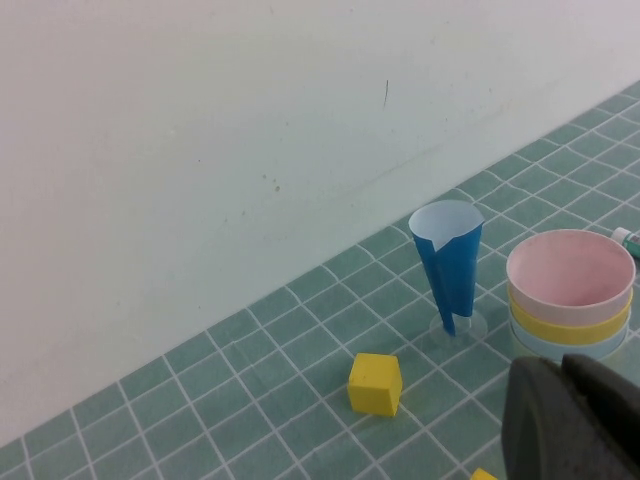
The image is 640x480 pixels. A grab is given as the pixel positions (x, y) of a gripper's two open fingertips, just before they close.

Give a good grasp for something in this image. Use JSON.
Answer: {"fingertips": [[401, 252], [497, 241]]}

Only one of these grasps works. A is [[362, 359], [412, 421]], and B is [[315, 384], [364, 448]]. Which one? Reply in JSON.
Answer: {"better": "A", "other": "slips"}

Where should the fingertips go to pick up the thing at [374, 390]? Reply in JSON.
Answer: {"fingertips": [[348, 370], [421, 393]]}

